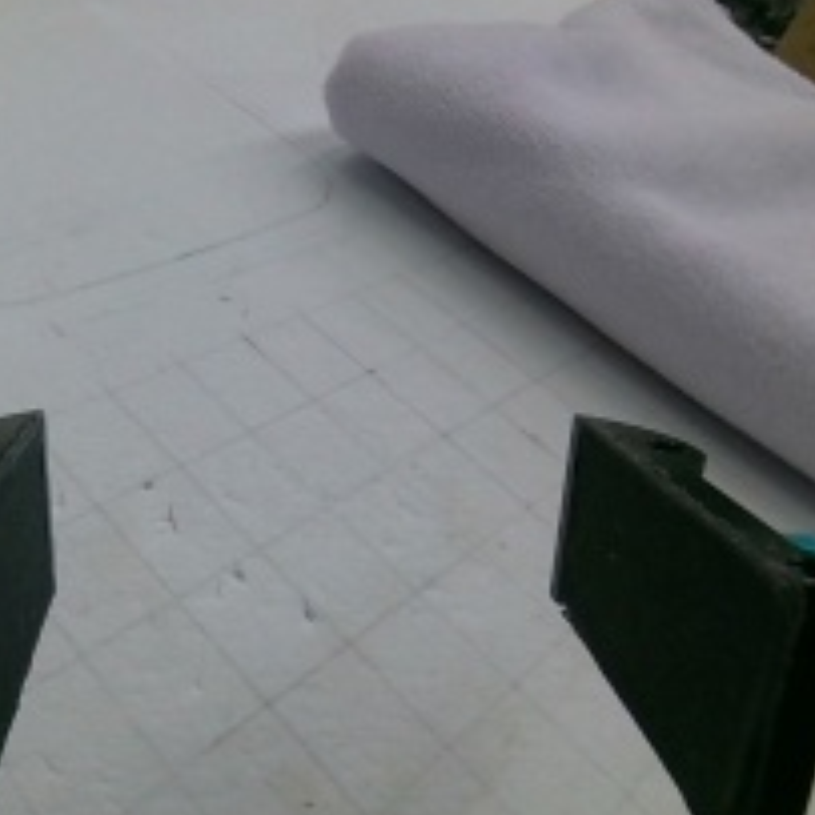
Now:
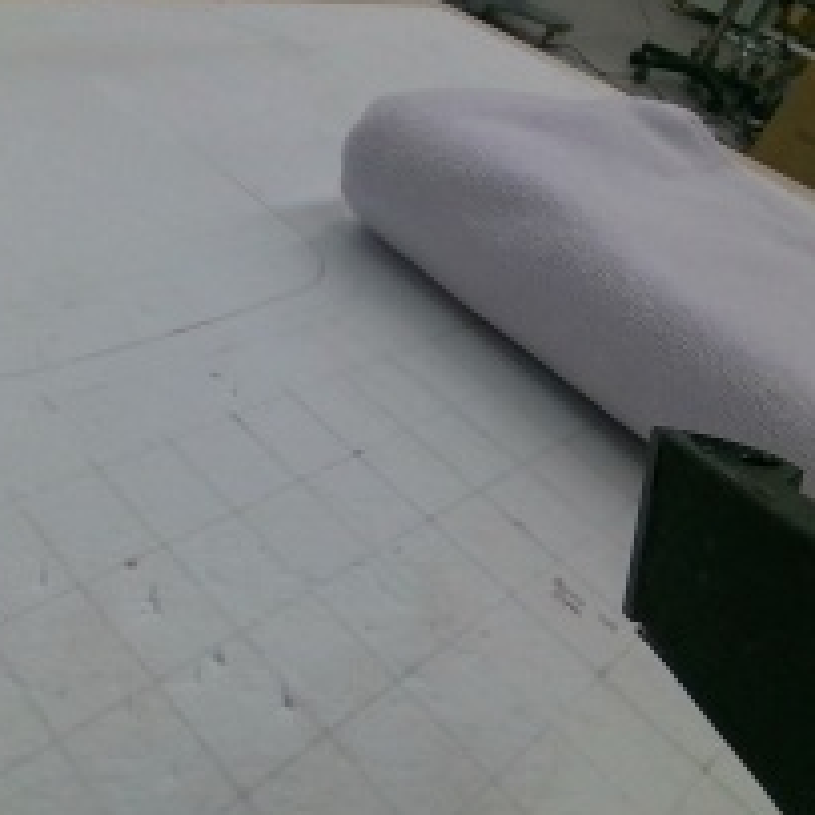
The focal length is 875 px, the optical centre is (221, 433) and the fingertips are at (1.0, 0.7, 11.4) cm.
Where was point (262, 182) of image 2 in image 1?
[265, 104]
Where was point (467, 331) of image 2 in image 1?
[475, 251]
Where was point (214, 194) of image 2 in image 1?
[216, 118]
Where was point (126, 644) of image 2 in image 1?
[146, 562]
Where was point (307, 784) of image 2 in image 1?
[330, 692]
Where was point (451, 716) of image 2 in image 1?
[472, 625]
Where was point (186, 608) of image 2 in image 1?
[204, 526]
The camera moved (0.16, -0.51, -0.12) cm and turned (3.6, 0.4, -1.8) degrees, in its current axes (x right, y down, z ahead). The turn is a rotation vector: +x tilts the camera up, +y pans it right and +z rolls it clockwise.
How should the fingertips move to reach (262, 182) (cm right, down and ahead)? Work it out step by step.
Same point in image 1: (265, 104)
Lens distortion: small, but there's too little parallax to triangulate reliably
Depth by eye ≈ 31.1 cm
Right of the camera = (x − centre x) × depth ÷ focal length = (262 − 221) × 31.1 ÷ 875 = 1.5 cm
Down from the camera = (y − centre y) × depth ÷ focal length = (182 − 433) × 31.1 ÷ 875 = -8.9 cm
Offset = (right, down, depth) − fingertips = (1.5, -8.9, 31.1) − (1.0, 0.7, 11.4) = (0.5, -9.6, 19.7) cm
Between the fingers? no
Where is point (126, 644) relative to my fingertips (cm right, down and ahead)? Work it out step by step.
Same point in image 1: (146, 562)
Lens distortion: small
Without the rotation = (146, 562) rotated by (-3.6, -0.4, 1.8) degrees = (134, 616)
Disparity in y = 616 − 644 = -28 px
Pixels from centre = 616 − 433 = 183 px
Depth = (focal length × move down − pixels from centre × move ahead) ÷ disparity = (875 × (-0.51) − 183 × (-0.12)) ÷ (-28) = (-446.25 − (-21.96)) ÷ (-28) = -424.29 ÷ (-28) = 15.2 cm
Right of the camera = (x − centre x) × depth ÷ focal length = (126 − 221) × 15.2 ÷ 875 = -1.7 cm
Down from the camera = (y − centre y) × depth ÷ focal length = (644 − 433) × 15.2 ÷ 875 = 3.7 cm
Offset = (right, down, depth) − fingertips = (-1.7, 3.7, 15.2) − (1.0, 0.7, 11.4) = (-2.7, 3.0, 3.8) cm
Between the fingers? no
